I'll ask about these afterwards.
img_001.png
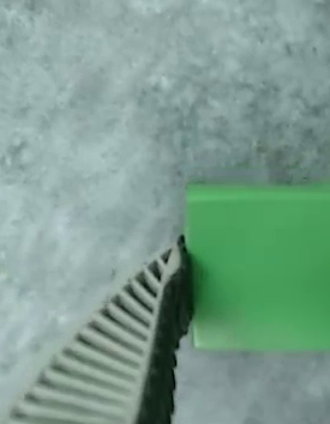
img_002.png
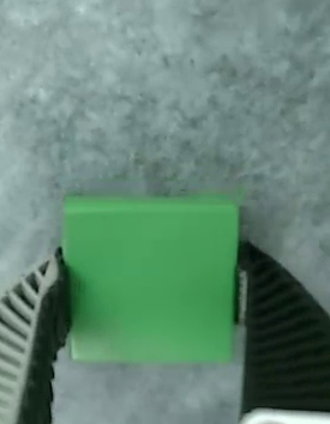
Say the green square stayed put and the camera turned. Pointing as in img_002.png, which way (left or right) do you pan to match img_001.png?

left

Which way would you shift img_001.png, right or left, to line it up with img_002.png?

left

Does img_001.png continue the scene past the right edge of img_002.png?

no

